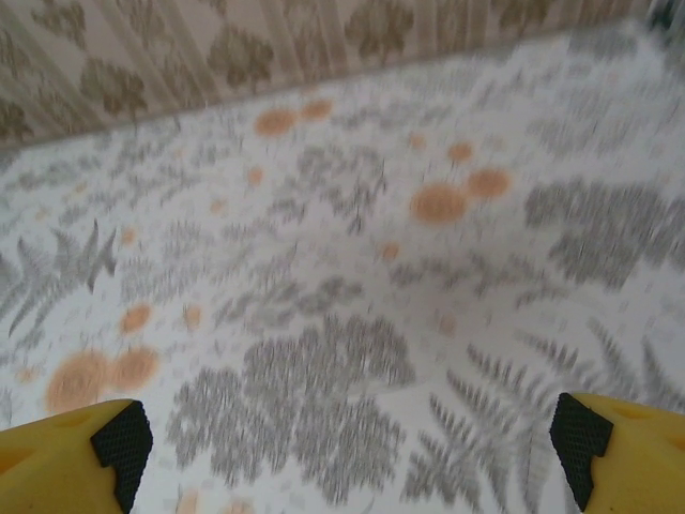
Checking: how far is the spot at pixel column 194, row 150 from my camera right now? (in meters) 0.392 meters
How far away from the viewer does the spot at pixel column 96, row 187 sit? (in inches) 15.3 inches
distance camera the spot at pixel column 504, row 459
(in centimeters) 21.5 centimeters
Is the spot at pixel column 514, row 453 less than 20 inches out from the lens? Yes
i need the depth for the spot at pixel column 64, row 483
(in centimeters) 6.8 centimeters
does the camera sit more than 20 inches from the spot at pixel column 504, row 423 No
